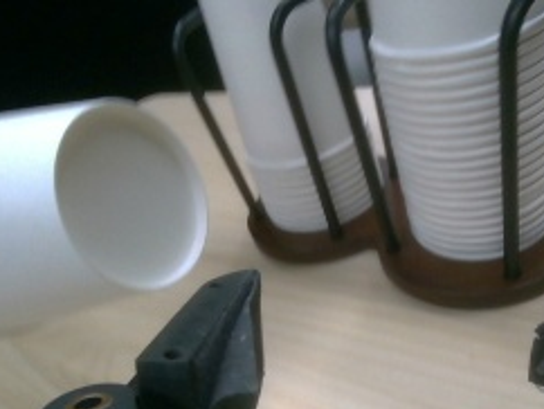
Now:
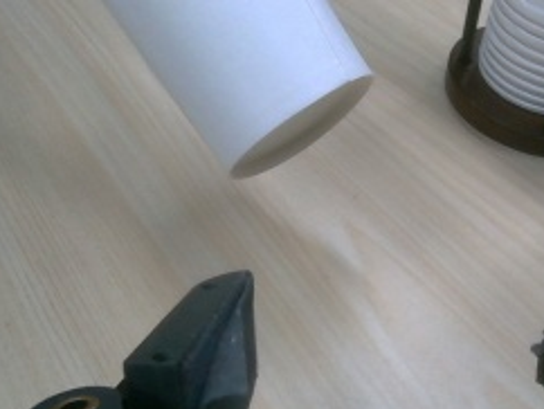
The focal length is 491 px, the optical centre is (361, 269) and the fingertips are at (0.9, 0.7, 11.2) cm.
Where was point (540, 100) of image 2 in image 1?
[316, 221]
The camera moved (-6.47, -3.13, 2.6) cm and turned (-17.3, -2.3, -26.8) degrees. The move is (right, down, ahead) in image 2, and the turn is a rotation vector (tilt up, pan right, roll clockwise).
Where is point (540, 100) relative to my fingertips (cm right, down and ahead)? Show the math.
In image 1: (316, 221)
Lens distortion: small
Corrected for the turn = (316, 221) rotated by (17.3, 2.3, 26.8) degrees = (397, 55)
Parallax in x = 397 - 540 = -143 px
Pixels from centre = 397 - 361 = 36 px
Depth = (focal length × move right - pixels from centre × move ahead) / parallax = (491 × (-6.47) - 36 × 2.6) / (-143) = (-3176.77 - 93.6) / (-143) = -3270.37 / (-143) = 22.9 cm
Right of the camera = (x - centre x) × depth / focal length = (540 - 361) × 22.9 / 491 = 8.3 cm
Down from the camera = (y - centre y) × depth / focal length = (100 - 269) × 22.9 / 491 = -7.9 cm
Offset = (right, down, depth) - fingertips = (8.3, -7.9, 22.9) - (0.9, 0.7, 11.2) = (7.4, -8.6, 11.7) cm
Is that point where the fingertips would close? no
